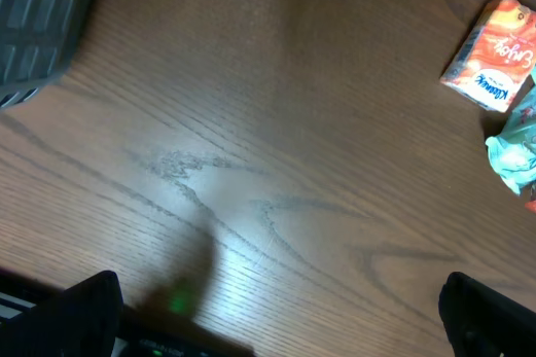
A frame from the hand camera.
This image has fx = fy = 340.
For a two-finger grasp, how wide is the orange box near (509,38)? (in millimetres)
Best guess: 54mm.
